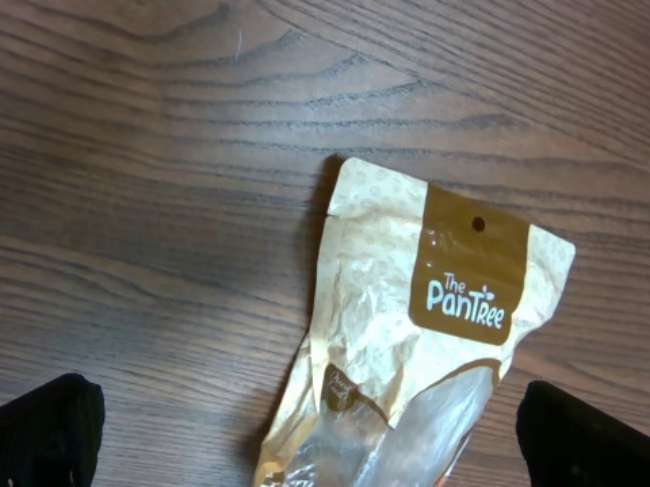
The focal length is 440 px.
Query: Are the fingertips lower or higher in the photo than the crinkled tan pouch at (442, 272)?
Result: lower
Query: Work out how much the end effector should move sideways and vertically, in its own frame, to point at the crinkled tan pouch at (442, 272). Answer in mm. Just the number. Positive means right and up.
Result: [63, -29]
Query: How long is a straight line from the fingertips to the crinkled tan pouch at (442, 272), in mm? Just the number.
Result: 126
